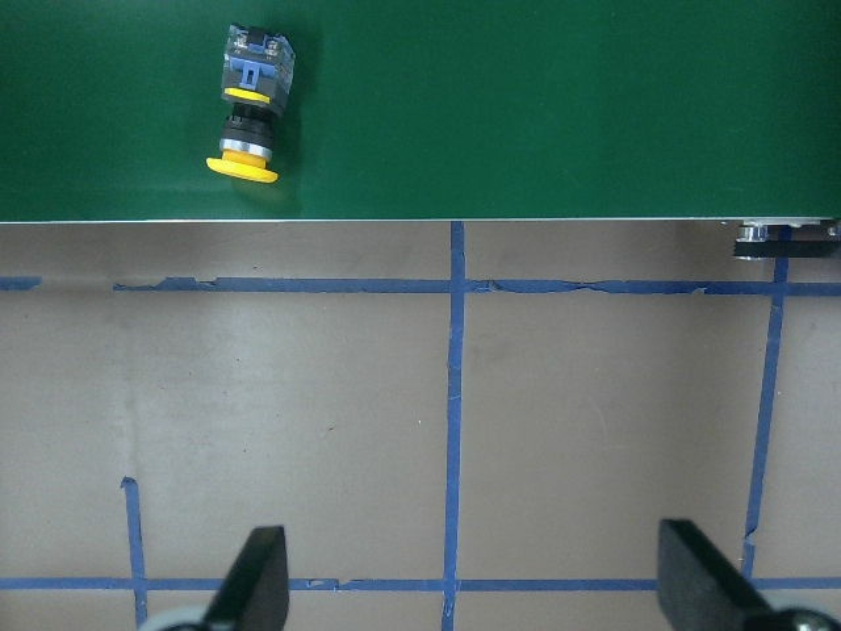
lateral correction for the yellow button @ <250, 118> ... left
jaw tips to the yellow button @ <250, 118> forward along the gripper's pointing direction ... 197mm
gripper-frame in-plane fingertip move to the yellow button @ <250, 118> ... 109mm to the left, 146mm up
